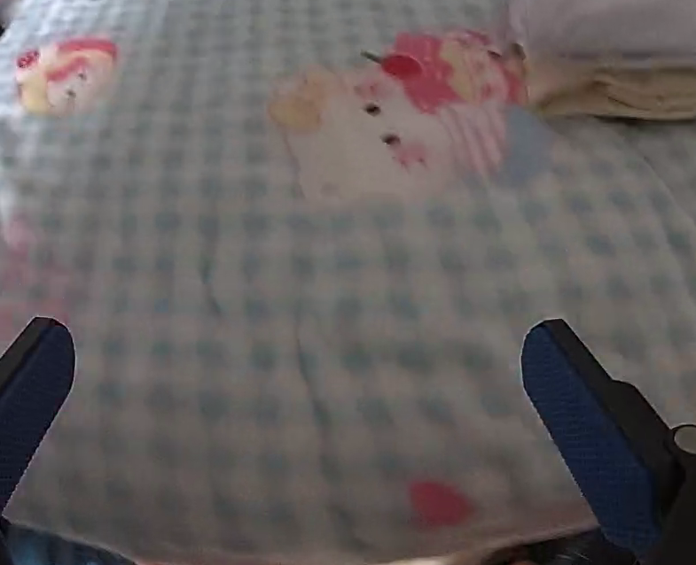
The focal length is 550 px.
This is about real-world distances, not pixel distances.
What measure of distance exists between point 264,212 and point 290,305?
0.226 feet

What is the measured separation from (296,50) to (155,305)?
0.257m

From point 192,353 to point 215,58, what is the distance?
27.6 cm

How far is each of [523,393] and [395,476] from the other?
75 millimetres

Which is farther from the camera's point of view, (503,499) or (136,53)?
(136,53)

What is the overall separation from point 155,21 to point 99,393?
383 millimetres

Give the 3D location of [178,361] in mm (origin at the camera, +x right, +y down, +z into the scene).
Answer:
(-91, 46, 287)

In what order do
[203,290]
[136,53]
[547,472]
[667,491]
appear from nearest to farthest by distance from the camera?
[667,491], [547,472], [203,290], [136,53]

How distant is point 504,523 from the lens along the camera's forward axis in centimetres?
25.5

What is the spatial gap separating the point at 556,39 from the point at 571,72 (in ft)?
0.083

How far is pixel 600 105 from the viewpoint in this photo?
35.1 centimetres

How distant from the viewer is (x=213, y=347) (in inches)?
11.47

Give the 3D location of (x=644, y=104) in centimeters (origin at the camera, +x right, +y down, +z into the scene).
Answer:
(21.9, -11.6, 33.9)

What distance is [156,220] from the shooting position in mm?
336

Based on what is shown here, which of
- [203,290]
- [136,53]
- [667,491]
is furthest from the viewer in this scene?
[136,53]

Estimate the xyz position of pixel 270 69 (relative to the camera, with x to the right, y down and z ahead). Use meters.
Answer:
(-0.062, -0.173, 0.417)

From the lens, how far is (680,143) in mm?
333

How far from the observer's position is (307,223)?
0.330 m

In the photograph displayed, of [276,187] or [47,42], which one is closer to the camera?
[276,187]

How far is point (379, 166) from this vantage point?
35.2 cm

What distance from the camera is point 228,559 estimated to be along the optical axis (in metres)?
0.250

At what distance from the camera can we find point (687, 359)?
0.259 metres

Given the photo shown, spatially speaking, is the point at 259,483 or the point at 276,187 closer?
the point at 259,483
